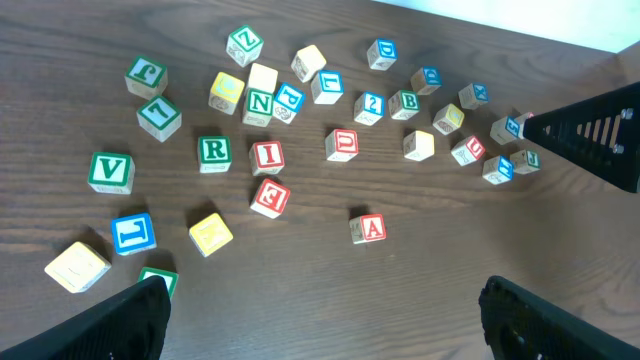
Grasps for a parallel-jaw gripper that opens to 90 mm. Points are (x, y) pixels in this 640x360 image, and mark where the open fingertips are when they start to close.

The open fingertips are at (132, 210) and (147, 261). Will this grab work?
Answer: Yes

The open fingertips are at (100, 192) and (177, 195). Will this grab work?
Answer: No

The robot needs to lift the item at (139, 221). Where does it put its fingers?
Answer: [[131, 207], [145, 264]]

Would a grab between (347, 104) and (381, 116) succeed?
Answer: Yes

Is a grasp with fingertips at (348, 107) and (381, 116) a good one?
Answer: Yes

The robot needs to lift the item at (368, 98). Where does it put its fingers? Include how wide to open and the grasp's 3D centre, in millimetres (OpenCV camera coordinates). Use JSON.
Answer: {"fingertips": [[359, 89], [360, 133]], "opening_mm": 67, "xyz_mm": [51, -95, 446]}

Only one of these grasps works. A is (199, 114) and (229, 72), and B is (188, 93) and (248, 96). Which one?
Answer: A

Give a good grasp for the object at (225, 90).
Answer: [[218, 128], [235, 71]]

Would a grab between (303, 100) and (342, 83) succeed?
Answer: Yes

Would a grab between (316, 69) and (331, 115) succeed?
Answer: No

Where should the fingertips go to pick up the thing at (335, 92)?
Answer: [[303, 101], [345, 90]]

